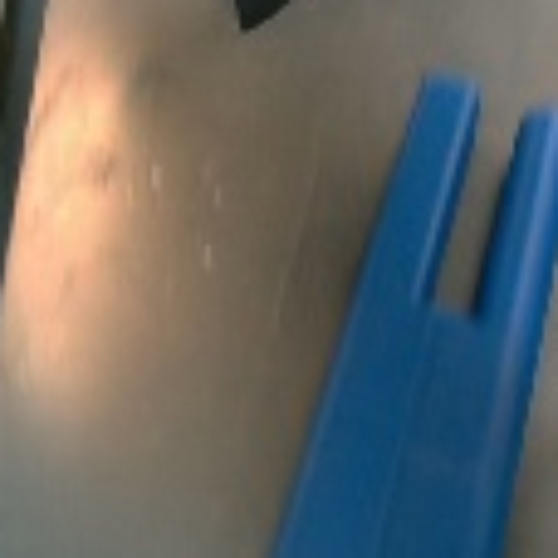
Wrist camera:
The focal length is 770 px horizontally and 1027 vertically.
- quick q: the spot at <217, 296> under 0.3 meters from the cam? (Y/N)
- Y
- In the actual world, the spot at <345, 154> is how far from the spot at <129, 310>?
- 0.060 meters
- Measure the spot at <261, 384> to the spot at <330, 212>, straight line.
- 0.038 meters
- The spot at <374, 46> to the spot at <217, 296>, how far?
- 0.073 meters
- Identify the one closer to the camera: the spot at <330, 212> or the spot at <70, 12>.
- The spot at <330, 212>
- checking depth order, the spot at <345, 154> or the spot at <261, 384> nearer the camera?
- The spot at <261, 384>
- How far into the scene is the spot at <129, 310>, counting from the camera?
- 0.181 meters
